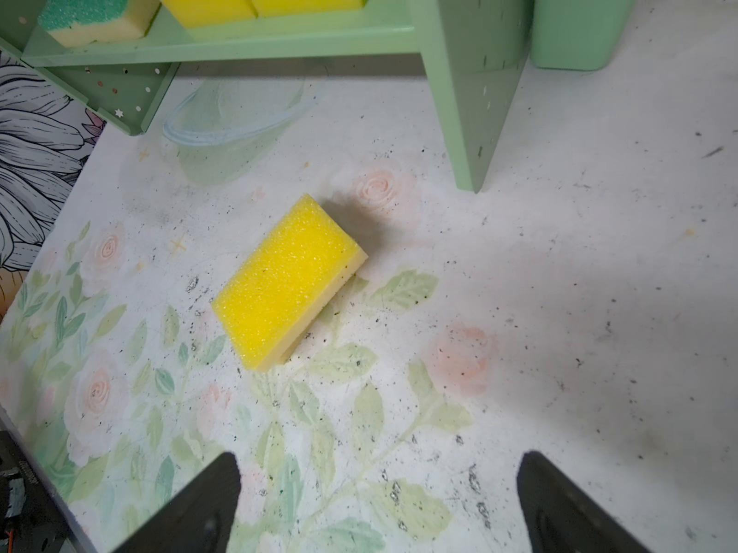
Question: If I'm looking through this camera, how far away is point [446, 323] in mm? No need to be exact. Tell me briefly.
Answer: 217 mm, roughly.

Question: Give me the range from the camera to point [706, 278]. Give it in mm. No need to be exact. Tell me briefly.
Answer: Roughly 166 mm from the viewpoint.

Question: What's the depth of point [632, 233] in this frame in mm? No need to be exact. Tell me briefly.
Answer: 187 mm from the camera.

